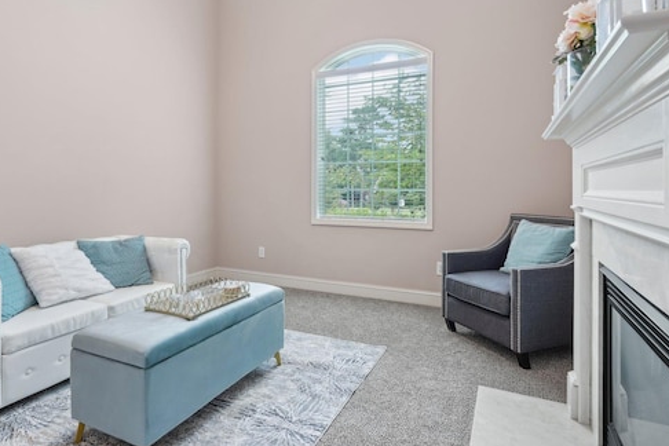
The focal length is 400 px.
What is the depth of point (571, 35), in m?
1.558
